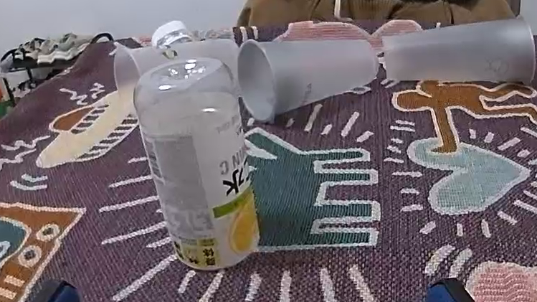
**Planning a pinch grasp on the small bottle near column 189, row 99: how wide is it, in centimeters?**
5.8 cm

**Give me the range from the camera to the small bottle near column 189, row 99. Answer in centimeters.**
24.0 cm

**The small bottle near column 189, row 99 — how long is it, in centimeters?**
13.5 cm

